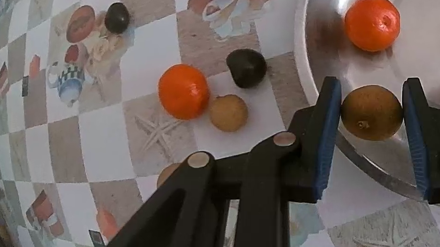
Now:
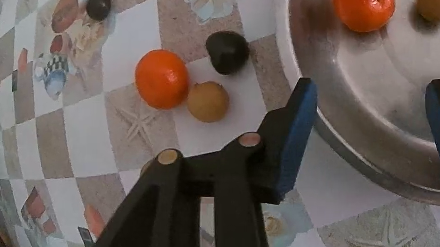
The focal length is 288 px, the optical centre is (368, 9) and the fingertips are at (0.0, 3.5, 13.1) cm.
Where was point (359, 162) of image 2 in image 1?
[369, 166]
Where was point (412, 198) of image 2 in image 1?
[416, 199]
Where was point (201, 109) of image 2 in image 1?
[221, 119]
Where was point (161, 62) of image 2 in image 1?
[184, 75]
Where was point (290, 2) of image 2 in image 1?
[306, 23]
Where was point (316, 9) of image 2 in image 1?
[328, 30]
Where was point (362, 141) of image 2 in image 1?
[369, 148]
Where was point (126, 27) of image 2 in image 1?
[145, 41]
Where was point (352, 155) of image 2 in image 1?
[362, 160]
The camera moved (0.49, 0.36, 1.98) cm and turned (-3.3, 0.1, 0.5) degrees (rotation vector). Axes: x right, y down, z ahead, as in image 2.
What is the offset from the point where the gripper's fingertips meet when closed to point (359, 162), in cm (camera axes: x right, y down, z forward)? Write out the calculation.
Match in image 1: (369, 166)
Lens distortion: too large to triangulate
Depth by eye ≈ 12.1 cm
Right of the camera ≈ -0.4 cm
Down from the camera ≈ 7.1 cm
From the fingertips = (right, down, depth) − fingertips = (-0.4, 7.1, 12.1) − (0.0, 3.5, 13.1) = (-0.4, 3.6, -1.0) cm
Between the fingers? no
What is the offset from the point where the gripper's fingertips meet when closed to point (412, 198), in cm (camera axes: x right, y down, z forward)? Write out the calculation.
Match in image 1: (416, 199)
Lens distortion: too large to triangulate
Depth by eye ≈ 11.6 cm
Right of the camera ≈ 2.1 cm
Down from the camera ≈ 9.1 cm
From the fingertips = (right, down, depth) − fingertips = (2.1, 9.1, 11.6) − (0.0, 3.5, 13.1) = (2.1, 5.6, -1.5) cm
Between the fingers? no
